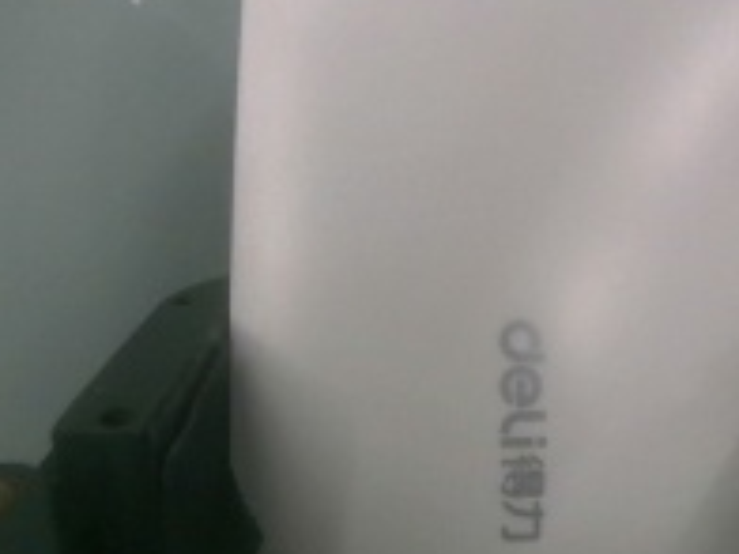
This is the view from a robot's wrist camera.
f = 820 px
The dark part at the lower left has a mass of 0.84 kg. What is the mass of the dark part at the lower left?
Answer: 0.84 kg
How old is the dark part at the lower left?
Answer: Can't tell from the photo
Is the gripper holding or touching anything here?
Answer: The dark part at the lower left is right beside a large pale object, but I can't tell whether it is gripping or touching it.
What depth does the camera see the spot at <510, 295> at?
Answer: 8.1 centimeters
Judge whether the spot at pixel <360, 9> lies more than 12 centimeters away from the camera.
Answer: no
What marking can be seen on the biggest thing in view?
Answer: Grey "deli" lettering with Chinese characters
